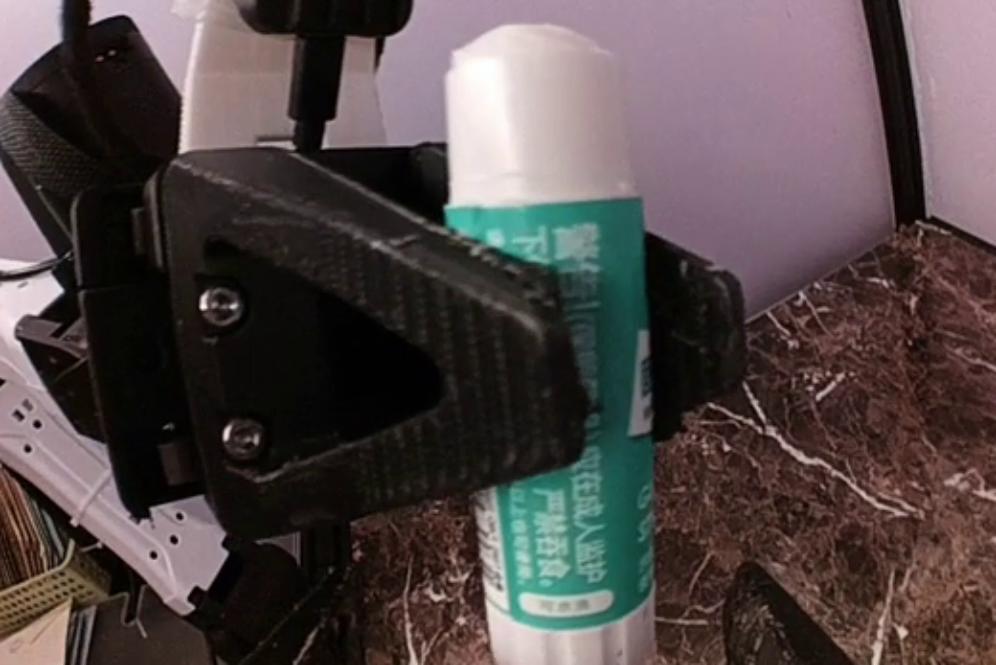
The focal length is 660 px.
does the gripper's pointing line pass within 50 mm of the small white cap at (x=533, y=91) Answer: No.
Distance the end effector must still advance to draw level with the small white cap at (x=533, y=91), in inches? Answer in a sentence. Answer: The remaining forward travel before the fingers are even with the small white cap at (x=533, y=91) is 0.3 in.
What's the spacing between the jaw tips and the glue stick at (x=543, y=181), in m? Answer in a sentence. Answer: The Euclidean distance from the gripper fingertips to the glue stick at (x=543, y=181) is 0.066 m.
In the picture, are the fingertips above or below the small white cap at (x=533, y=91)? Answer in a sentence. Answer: In the picture, the fingertips are below the small white cap at (x=533, y=91).
